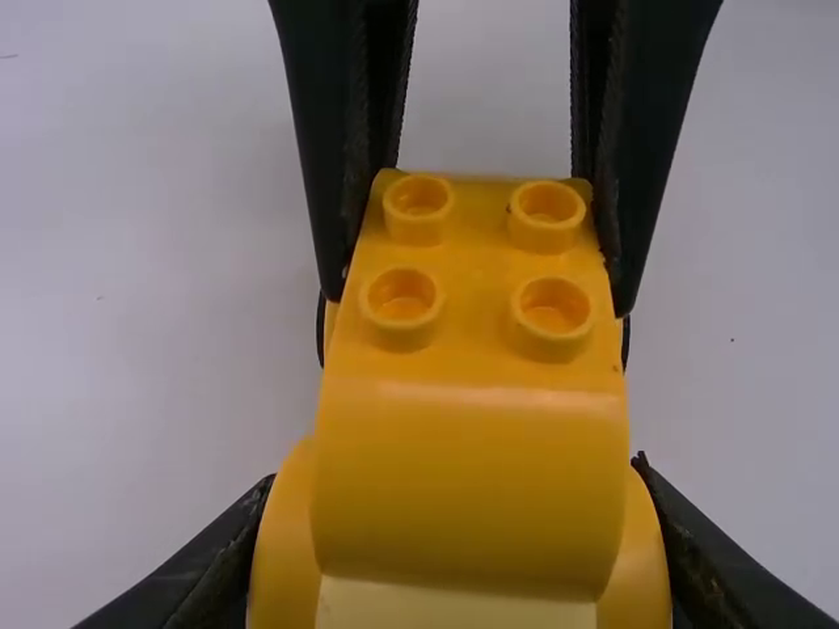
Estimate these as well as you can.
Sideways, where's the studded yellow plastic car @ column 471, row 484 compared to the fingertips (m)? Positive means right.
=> 0.004
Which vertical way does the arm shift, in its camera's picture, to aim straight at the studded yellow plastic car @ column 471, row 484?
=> up
